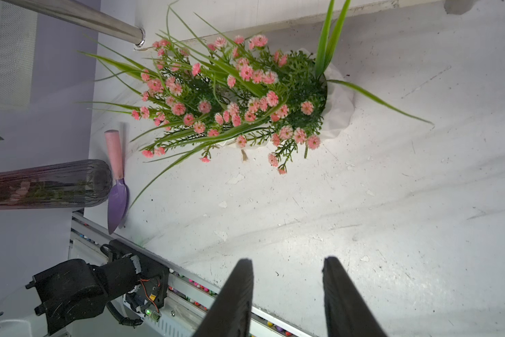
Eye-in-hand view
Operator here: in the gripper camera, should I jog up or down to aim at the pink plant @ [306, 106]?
up
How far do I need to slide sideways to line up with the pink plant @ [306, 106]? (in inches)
right by 0.6 in
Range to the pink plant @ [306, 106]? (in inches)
7.2 in
